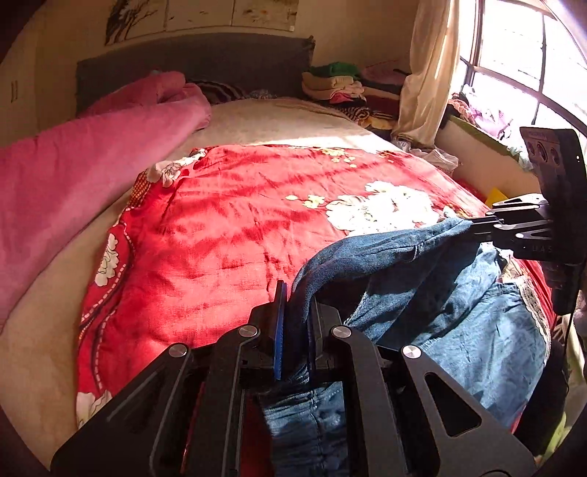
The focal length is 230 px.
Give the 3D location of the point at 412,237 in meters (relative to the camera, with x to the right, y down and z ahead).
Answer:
(0.086, 0.002, 0.147)

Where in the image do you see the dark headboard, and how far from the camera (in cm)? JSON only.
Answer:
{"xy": [191, 59], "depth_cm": 124.9}

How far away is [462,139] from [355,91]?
99.9 cm

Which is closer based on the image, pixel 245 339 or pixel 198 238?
pixel 245 339

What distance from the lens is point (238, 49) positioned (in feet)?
4.41

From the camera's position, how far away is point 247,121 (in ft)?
2.81

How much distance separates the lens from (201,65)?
1306mm

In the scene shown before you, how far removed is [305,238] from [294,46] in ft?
6.69

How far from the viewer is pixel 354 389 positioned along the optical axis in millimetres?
52

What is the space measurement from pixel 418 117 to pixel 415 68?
20.53 inches

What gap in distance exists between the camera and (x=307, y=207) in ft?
1.20

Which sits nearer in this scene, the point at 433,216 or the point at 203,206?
the point at 203,206

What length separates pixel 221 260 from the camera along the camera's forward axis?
9.84 inches

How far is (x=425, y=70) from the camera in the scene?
48.53 inches

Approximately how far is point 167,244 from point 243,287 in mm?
114

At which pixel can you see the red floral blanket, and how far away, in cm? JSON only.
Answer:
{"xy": [228, 235], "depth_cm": 28.2}

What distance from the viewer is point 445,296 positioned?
0.20 m

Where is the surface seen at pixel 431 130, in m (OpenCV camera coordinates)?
(1.108, -0.833, 1.423)

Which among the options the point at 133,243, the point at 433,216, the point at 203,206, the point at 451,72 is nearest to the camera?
the point at 133,243
